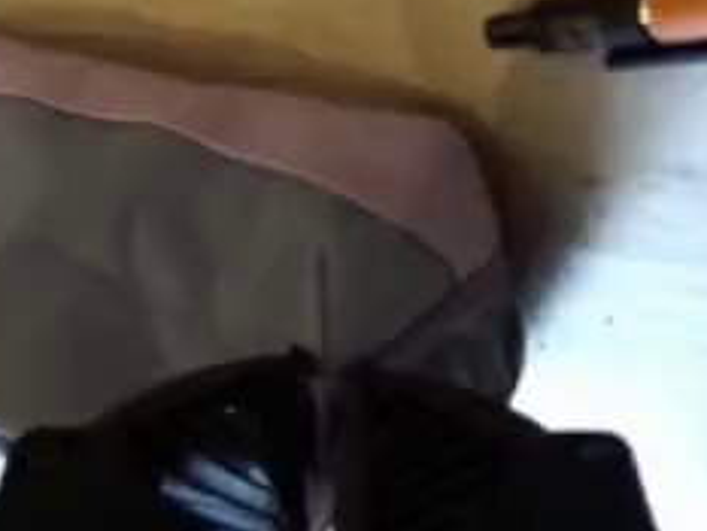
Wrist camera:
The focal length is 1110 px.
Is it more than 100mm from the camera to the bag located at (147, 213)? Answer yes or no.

yes

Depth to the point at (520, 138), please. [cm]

23.0cm

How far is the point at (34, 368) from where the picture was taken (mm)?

228mm

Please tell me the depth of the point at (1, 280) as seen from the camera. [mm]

248mm

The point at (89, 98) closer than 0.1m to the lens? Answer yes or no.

no

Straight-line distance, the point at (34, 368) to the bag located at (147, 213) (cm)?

4.1cm

